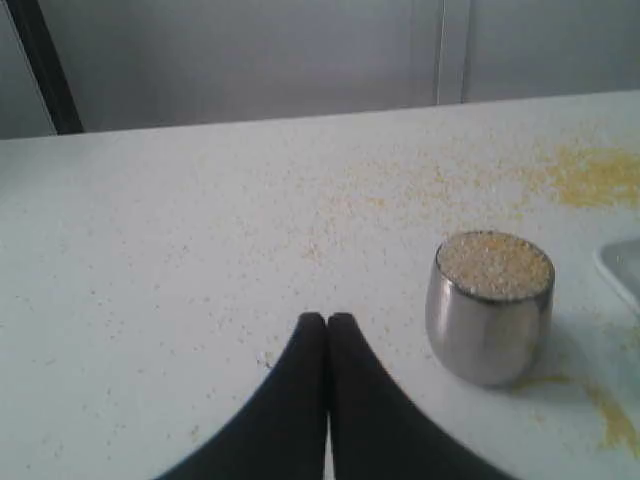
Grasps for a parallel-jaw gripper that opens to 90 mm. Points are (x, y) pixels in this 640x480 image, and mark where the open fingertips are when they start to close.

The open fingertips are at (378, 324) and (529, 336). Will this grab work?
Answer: No

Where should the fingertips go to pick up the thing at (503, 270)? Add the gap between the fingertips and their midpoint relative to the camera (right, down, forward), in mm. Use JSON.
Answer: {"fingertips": [[414, 286], [569, 317]], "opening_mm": 90, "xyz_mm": [104, 51, 304]}

